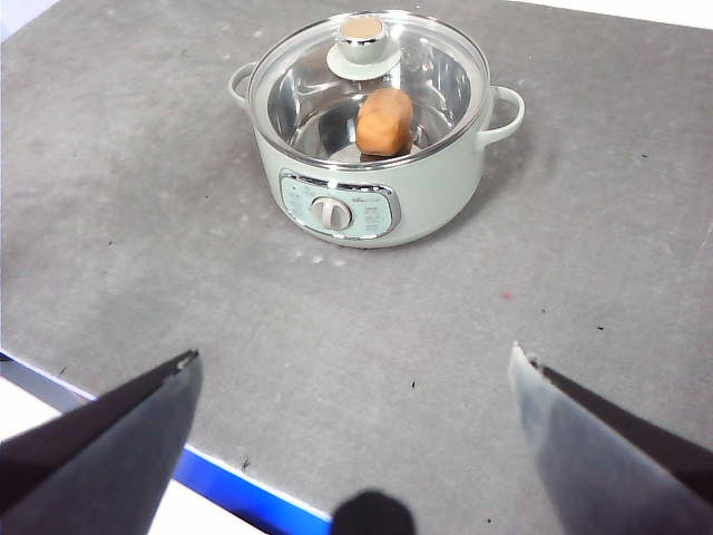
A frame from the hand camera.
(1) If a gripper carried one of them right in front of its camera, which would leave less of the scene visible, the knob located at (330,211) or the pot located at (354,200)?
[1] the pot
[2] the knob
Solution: 1
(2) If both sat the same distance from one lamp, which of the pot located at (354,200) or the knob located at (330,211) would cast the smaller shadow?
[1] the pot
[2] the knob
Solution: 2
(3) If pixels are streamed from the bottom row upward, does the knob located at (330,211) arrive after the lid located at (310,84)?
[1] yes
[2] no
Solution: 2
